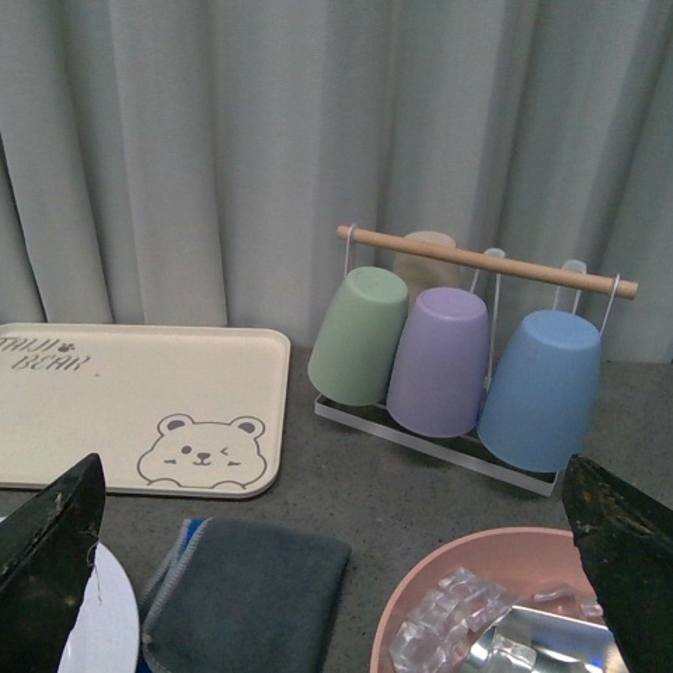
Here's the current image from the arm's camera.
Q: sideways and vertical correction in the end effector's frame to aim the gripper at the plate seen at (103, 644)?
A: Left 115 mm, then down 260 mm
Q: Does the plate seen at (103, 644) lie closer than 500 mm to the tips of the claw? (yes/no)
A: Yes
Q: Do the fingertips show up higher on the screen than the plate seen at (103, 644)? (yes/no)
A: Yes
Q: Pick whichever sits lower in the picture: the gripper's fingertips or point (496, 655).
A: Point (496, 655)
